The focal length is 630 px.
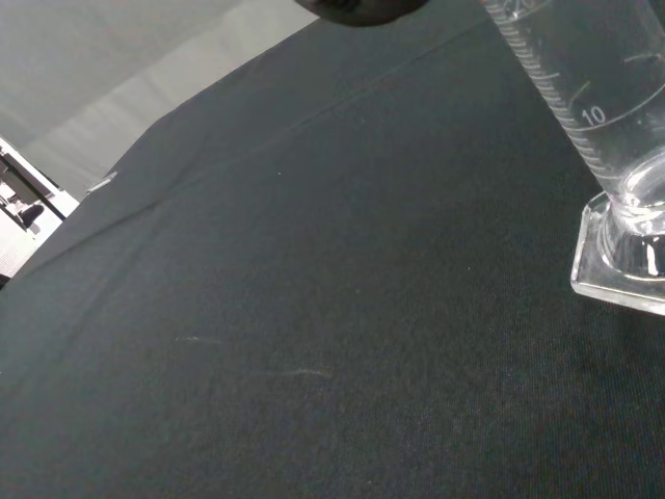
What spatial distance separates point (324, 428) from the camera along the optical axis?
0.661 feet

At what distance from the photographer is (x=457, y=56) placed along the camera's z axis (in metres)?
0.375

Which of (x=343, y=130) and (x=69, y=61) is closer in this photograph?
(x=343, y=130)

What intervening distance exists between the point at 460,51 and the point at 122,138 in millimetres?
1399

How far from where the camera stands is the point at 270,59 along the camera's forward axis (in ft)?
2.311

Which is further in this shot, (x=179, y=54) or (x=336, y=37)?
(x=179, y=54)

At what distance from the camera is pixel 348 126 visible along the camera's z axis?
0.398 metres

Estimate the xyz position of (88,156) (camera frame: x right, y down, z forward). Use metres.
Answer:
(-0.654, -0.250, 1.697)

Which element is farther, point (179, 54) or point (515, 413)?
point (179, 54)

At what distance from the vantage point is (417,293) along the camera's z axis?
22.5 cm

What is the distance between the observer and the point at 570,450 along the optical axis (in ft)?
0.481

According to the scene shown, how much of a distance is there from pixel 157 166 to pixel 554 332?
533 millimetres

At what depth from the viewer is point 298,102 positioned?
0.509 meters

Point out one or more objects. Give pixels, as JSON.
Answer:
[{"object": "graduated cylinder", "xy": [609, 134]}]

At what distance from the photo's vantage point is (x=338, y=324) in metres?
0.240

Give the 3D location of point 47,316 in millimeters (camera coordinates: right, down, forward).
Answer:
(-214, 49, 476)

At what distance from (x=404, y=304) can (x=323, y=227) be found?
96 mm

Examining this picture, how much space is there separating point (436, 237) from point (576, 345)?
3.38 inches
